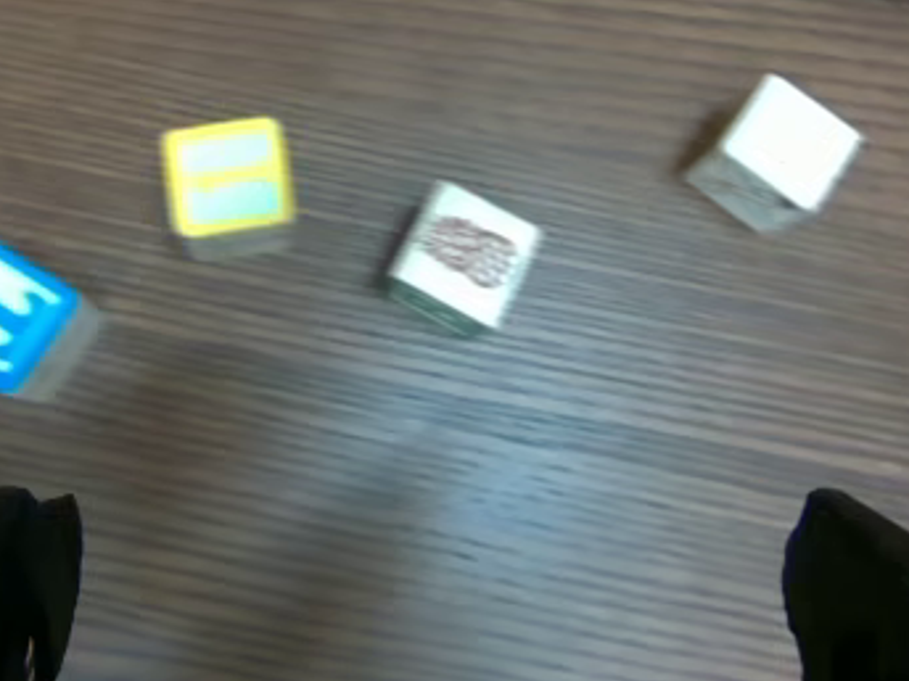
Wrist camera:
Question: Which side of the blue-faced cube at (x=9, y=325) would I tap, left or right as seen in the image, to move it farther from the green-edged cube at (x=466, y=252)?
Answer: right

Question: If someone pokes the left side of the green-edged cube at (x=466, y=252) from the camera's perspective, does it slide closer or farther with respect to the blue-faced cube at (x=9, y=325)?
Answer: farther

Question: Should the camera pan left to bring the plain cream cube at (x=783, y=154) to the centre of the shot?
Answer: no

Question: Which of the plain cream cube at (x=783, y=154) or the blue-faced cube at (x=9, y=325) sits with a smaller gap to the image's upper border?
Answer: the plain cream cube

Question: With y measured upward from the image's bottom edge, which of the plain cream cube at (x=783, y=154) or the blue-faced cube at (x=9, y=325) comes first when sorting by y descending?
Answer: the plain cream cube

